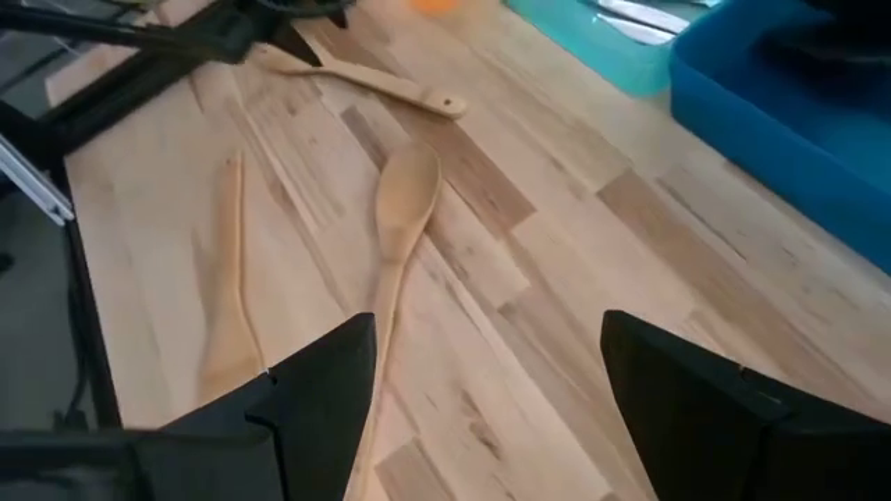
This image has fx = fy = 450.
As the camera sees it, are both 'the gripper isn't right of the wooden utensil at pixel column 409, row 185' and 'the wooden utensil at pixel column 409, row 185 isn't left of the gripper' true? No
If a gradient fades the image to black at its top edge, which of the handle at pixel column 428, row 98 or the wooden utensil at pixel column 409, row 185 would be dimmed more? The handle
